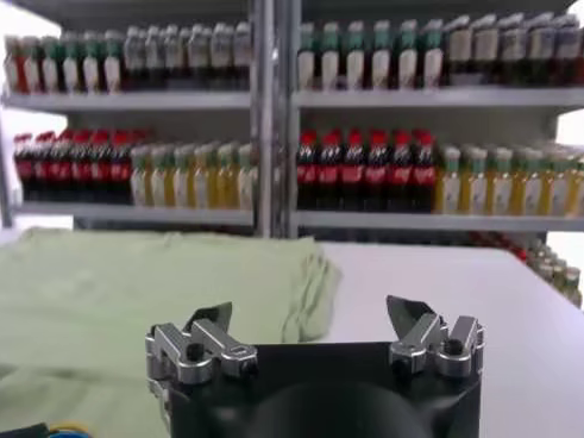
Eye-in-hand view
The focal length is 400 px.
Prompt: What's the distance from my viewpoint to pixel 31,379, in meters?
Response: 0.302 m, roughly.

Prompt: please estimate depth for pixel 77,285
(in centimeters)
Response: Estimated at 42.5 cm.

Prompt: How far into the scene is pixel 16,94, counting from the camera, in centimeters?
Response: About 96.5 cm from the camera.

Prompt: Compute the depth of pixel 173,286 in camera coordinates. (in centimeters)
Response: Maybe 42.5 cm.

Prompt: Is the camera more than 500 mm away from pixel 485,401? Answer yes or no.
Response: no

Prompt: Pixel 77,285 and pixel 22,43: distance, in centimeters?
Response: approx 79.9 cm

